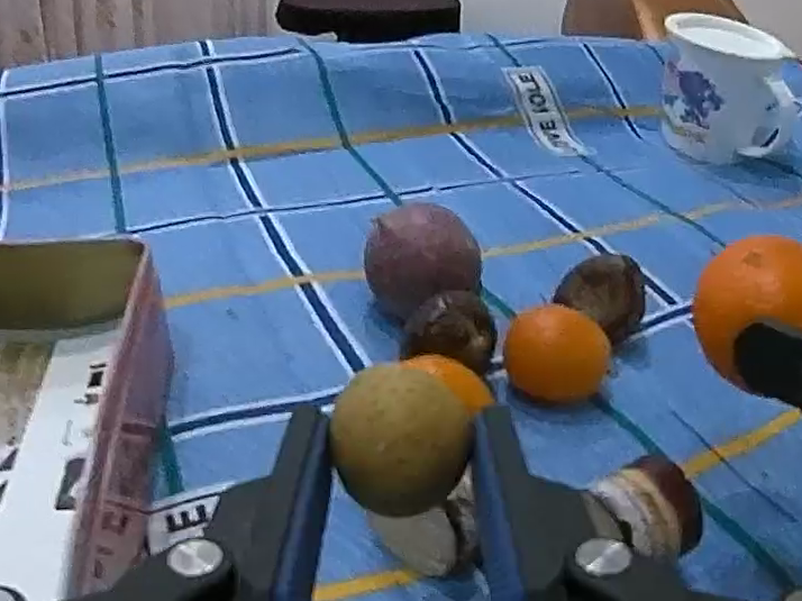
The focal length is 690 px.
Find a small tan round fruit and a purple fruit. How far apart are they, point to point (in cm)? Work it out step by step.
Small tan round fruit: at (398, 427), depth ~ 10.9 cm
Purple fruit: at (422, 249), depth ~ 26.9 cm
Difference across the image ~ 3.1 cm
Depth difference = 26.9 - 10.9 = 16.0 cm
Distance = sqrt(difference across the image**2 + depth difference**2) = sqrt(3.1**2 + 16.0**2) = 16.3 cm
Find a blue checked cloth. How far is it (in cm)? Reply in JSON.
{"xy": [254, 158], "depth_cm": 43.4}
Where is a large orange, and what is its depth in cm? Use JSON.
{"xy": [766, 274], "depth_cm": 15.5}
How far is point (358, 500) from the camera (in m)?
0.11
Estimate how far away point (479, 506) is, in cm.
10.4
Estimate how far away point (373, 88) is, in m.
0.48
